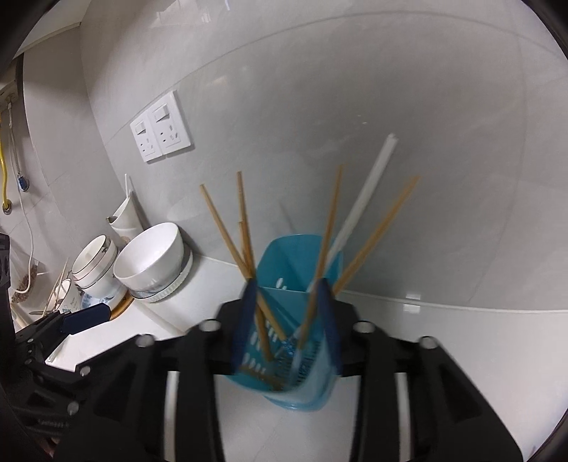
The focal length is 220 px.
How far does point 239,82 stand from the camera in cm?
18.6

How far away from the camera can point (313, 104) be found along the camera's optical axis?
174mm

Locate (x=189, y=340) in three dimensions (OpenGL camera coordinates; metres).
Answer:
(-0.037, -0.040, -0.067)

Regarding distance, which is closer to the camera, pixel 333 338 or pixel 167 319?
pixel 333 338

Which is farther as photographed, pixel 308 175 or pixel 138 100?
pixel 138 100

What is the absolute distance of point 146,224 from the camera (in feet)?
1.744

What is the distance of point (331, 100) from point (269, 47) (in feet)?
0.264

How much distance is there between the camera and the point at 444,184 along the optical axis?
0.160 meters

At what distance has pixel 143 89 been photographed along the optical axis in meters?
0.236

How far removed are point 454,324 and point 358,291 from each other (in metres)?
0.158

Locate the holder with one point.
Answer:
(298,359)

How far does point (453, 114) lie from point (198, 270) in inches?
19.28

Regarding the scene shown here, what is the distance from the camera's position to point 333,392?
20.2 cm

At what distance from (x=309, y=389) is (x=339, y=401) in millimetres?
109

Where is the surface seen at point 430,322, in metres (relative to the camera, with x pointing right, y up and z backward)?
(0.192, -0.124, -0.235)

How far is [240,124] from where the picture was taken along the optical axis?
0.717 ft

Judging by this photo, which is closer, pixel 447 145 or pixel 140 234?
pixel 447 145

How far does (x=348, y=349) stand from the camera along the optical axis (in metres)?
0.069
